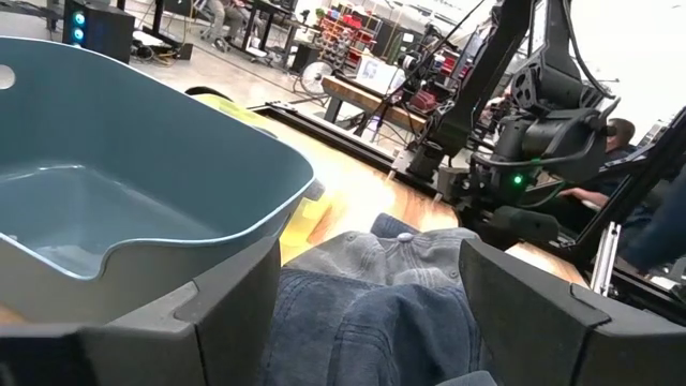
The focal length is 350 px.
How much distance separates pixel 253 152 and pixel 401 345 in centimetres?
20.4

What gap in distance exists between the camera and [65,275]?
169 mm

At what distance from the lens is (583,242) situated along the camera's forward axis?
2.337 ft

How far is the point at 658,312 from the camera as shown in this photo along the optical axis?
0.705m

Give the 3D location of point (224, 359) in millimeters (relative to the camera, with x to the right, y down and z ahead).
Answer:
(-24, 32, 68)

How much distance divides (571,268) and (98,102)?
0.833 metres

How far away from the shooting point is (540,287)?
72 mm

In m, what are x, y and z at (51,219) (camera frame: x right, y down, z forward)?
(-0.247, 0.019, 0.288)

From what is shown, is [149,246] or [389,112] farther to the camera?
[389,112]

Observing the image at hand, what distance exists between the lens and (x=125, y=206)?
1.100ft

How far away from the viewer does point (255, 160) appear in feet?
1.034

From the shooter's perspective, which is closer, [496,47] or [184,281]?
[184,281]

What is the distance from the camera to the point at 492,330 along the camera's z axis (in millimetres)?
88

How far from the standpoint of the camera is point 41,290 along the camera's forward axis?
184 mm

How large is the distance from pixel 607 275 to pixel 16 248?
82.4 centimetres

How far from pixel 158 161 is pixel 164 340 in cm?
33.6

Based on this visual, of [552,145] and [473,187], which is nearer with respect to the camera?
[552,145]

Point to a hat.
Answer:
(374,300)
